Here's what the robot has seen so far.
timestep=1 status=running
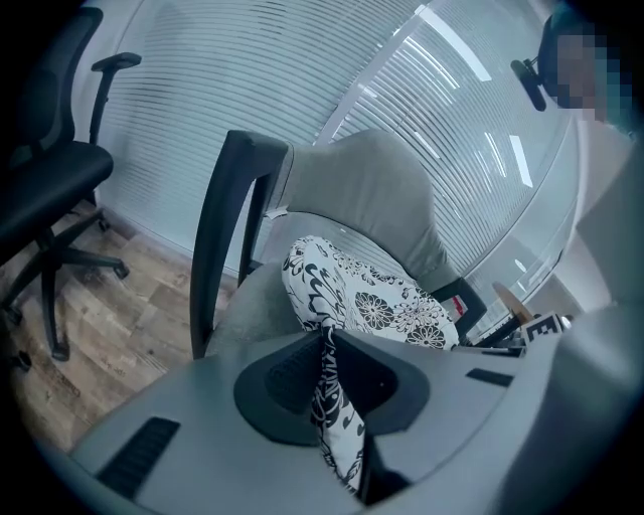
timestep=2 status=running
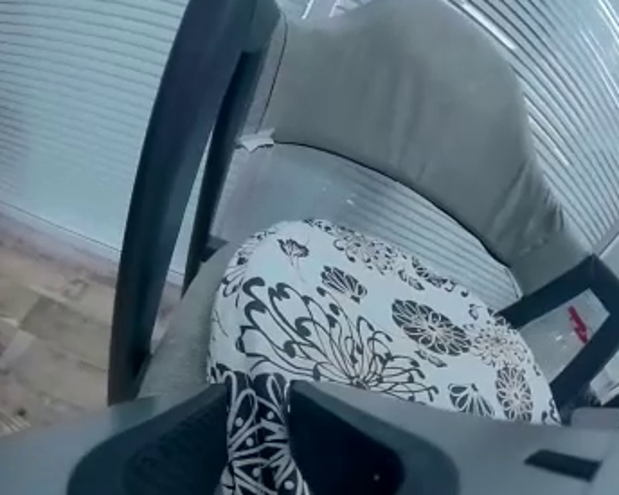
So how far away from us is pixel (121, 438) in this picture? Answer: 5.2 centimeters
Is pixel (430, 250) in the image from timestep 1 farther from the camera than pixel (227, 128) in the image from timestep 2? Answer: yes
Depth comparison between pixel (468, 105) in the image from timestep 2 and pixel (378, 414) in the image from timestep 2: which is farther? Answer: pixel (468, 105) in the image from timestep 2
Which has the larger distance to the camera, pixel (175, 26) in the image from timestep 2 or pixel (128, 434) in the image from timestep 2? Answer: pixel (175, 26) in the image from timestep 2
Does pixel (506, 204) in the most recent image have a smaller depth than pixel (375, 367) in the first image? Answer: no
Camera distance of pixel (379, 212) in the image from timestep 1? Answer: 37.1 centimeters
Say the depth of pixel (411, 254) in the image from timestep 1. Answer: 40.6 centimeters
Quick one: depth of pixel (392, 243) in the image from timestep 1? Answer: 41.1 centimeters
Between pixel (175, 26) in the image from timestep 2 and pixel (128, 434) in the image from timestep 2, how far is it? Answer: 55.5 centimeters
